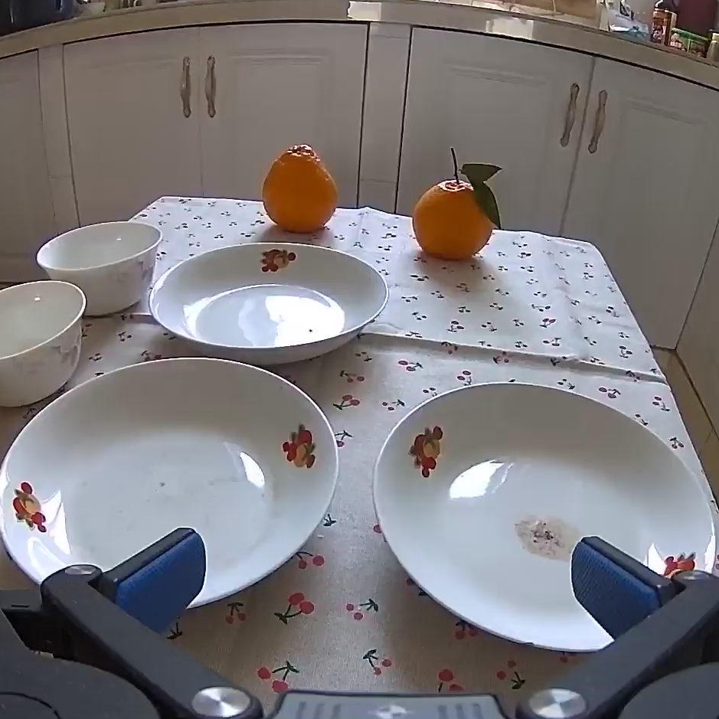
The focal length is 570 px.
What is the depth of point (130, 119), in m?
1.125
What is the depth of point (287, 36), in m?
1.003
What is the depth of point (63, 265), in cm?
43.0
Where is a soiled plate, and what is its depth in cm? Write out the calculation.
Position in the image: (258, 303)
Edge pixels: (150, 302), (383, 307)
Apparent size = √((383 - 150)² + (307 - 302)²) = 233 px
True size ≈ 17.8 cm
Distance from the camera = focal length × true size / apparent size = 570 × 17.8 / 233 = 43.5 cm
